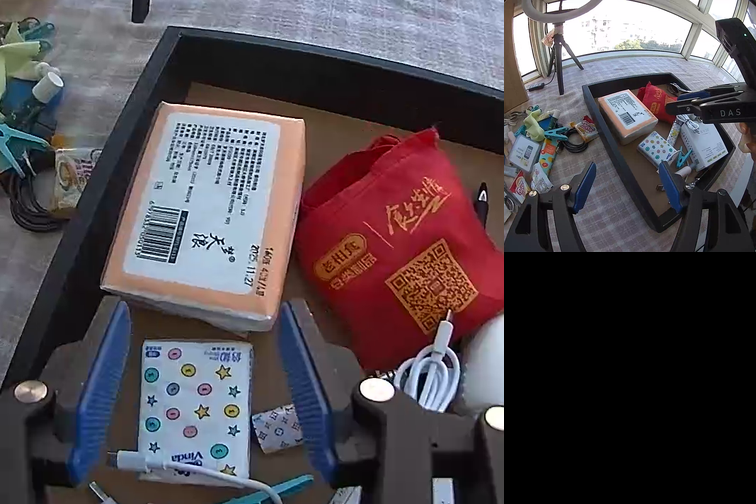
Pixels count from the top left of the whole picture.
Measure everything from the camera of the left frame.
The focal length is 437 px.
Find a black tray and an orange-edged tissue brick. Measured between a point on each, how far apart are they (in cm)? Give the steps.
Black tray: pixel (88, 203), depth: about 23.0 cm
Orange-edged tissue brick: pixel (211, 212), depth: about 21.2 cm
Gap in the image plane: about 6.6 cm
Depth gap = 23.0 - 21.2 = 1.8 cm
Straight-line distance = sqrt(gap in the image plane^2 + depth gap^2) = sqrt(6.6^2 + 1.8^2) = 6.8 cm
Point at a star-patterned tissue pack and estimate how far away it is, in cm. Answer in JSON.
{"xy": [196, 406], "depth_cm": 19.0}
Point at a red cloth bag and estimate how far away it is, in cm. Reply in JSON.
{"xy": [406, 254], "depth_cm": 18.9}
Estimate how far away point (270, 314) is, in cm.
18.7
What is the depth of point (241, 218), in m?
0.208
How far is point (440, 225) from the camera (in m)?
0.189
